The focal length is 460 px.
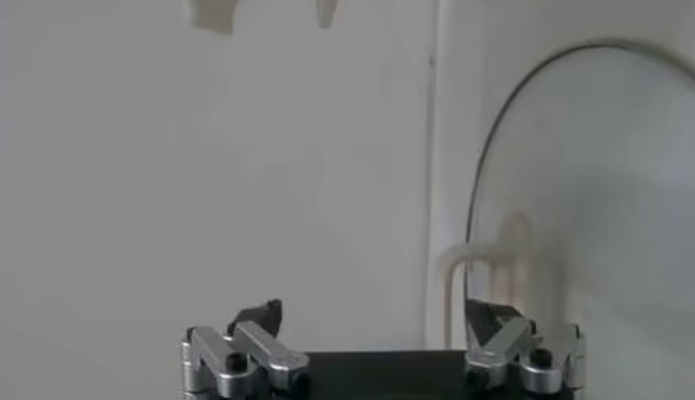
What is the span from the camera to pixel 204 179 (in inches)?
19.88

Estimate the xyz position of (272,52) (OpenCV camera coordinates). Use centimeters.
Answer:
(-8.0, -15.8, 49.0)

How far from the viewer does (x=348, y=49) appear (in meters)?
0.50

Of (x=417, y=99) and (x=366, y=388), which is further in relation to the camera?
(x=417, y=99)

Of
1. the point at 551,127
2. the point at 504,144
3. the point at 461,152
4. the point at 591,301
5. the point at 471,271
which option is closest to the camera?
the point at 591,301

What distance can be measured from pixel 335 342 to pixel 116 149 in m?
0.33

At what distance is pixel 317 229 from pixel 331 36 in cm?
21.2

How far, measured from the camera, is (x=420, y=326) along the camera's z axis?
1.821 feet

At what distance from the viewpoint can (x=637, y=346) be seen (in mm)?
187

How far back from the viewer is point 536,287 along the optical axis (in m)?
0.27

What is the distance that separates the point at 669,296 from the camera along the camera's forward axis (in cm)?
17.1

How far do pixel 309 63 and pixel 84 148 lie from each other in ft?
0.84

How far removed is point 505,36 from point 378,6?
8.39 inches

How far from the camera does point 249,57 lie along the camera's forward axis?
19.23 inches

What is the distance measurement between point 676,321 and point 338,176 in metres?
0.38

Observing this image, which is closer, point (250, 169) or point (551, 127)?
point (551, 127)

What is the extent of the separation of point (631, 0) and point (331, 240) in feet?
1.27

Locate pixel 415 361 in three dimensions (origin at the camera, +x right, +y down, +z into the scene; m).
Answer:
(0.025, 0.060, 0.170)

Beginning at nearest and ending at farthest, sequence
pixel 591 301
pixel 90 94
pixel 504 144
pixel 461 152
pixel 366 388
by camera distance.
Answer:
pixel 366 388 < pixel 591 301 < pixel 504 144 < pixel 461 152 < pixel 90 94

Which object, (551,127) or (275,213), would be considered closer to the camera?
(551,127)

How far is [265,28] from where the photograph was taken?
0.48 metres

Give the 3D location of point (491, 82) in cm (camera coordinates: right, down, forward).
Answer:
(10.8, -8.8, 34.2)

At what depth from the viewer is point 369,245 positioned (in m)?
0.53
